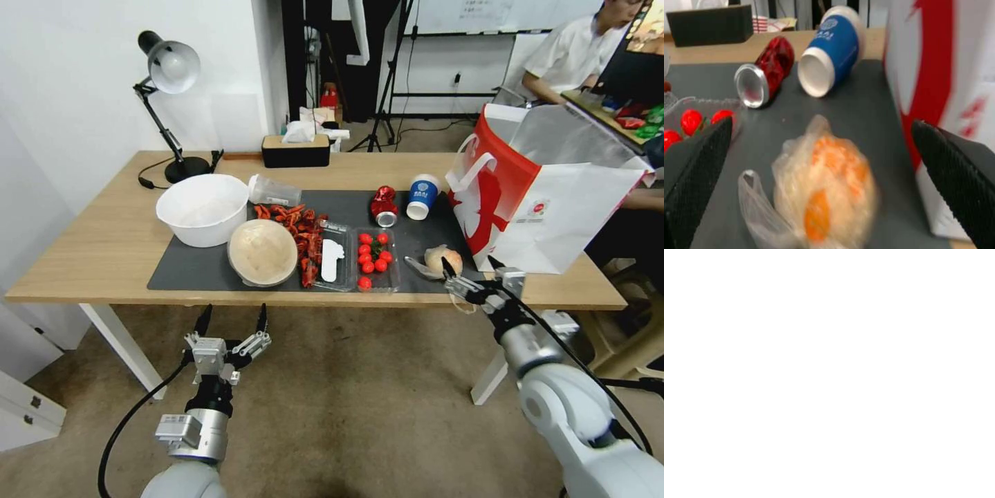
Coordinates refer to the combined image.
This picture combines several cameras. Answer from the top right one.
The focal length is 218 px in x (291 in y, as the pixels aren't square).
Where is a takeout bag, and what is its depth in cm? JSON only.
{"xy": [968, 63], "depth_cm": 12.3}
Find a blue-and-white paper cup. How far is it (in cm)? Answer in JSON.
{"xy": [831, 55], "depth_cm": 32.9}
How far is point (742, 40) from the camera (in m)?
0.651
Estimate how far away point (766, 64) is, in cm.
32.5
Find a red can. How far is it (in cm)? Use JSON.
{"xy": [766, 70], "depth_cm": 32.0}
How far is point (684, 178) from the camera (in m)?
0.076
